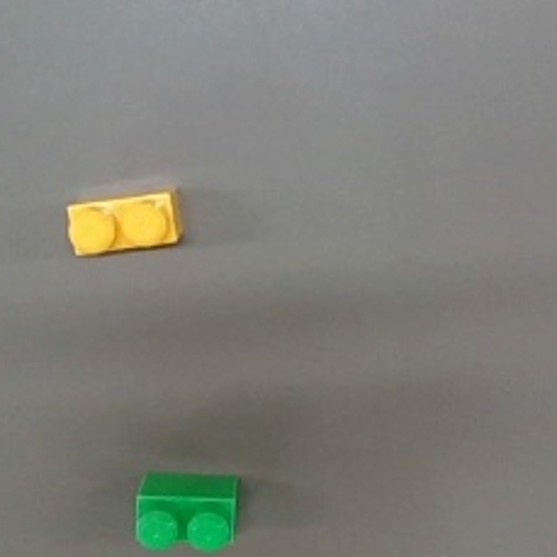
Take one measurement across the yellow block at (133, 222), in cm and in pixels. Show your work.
Physical span ≈ 6.6 cm
Opposite edges: (68, 231), (179, 216)
Apparent span = sqrt((179 - 68)^2 + (231 - 216)^2) = 112 px
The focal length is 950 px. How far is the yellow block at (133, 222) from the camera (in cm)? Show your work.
Distance from the camera = focal length * physical span / apparent span = 950 * 6.6 / 112 = 56.0 cm
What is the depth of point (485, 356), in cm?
63.4
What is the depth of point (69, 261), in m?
0.609
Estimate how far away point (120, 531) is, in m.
0.639
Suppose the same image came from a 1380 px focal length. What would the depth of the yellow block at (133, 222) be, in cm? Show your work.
Distance from the camera = focal length * physical span / apparent span = 1380 * 6.6 / 112 = 81.3 cm
